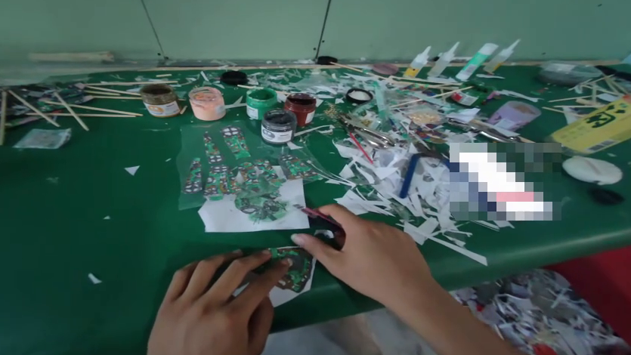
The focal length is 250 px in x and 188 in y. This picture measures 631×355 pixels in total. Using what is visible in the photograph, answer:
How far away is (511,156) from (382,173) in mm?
259

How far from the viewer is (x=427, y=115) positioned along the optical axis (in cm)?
49.8

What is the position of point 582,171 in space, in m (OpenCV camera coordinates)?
(0.412, -0.017, 0.443)

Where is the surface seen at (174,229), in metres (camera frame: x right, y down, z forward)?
(-0.159, 0.078, 0.266)

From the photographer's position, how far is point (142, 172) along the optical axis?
12.04 inches

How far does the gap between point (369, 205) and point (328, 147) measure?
13.4 centimetres

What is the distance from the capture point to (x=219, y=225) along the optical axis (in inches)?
11.00

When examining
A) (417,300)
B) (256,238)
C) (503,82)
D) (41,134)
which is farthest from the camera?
(503,82)

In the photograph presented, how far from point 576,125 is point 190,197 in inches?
25.05

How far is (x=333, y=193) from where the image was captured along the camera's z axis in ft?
1.120

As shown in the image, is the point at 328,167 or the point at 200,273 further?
the point at 328,167

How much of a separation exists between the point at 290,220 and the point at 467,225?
22.5 centimetres

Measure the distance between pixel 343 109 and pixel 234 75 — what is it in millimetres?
261

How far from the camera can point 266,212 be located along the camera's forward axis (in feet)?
0.982

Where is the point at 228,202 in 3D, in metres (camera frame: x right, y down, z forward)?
(-0.110, 0.041, 0.300)

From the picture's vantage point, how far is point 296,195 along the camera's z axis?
32.5 cm

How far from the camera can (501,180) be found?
0.480 meters

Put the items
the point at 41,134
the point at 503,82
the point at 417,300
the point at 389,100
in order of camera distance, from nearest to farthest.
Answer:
the point at 417,300 → the point at 41,134 → the point at 389,100 → the point at 503,82

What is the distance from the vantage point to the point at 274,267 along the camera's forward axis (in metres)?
0.252

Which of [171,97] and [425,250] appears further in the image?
[171,97]

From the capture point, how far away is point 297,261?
0.896ft

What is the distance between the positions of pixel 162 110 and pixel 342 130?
0.306 metres
